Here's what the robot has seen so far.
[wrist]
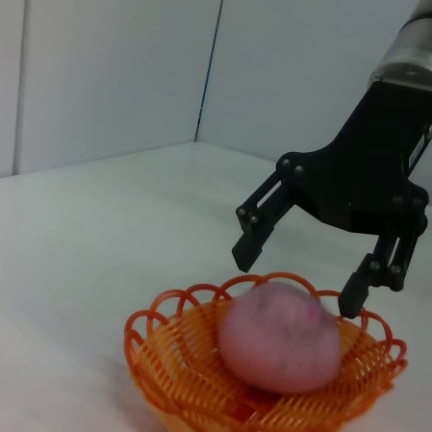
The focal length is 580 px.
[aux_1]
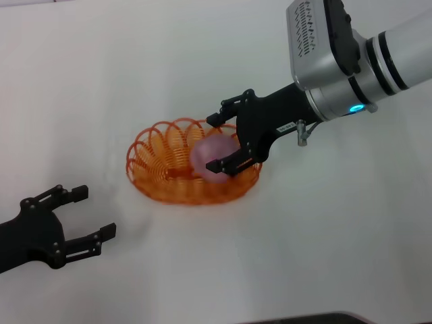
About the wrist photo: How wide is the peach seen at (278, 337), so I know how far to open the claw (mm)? 60 mm
